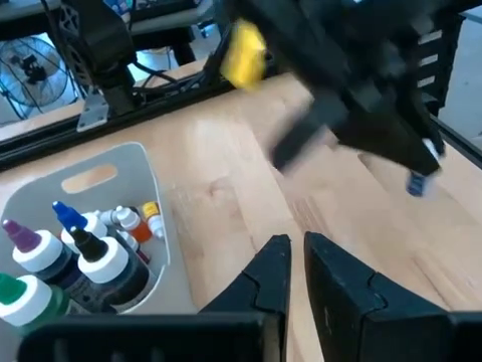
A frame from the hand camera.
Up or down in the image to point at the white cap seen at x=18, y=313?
Down
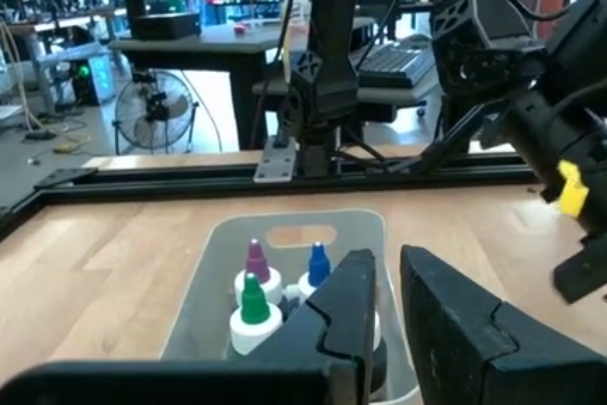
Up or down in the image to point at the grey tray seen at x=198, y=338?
Down
